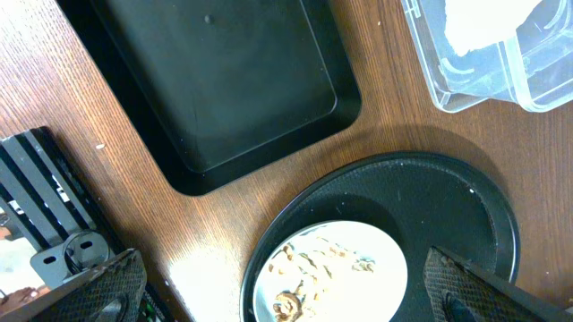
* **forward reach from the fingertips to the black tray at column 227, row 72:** 21.4 centimetres
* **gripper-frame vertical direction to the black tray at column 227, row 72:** up
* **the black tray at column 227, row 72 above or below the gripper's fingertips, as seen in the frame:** above
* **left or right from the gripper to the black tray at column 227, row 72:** left
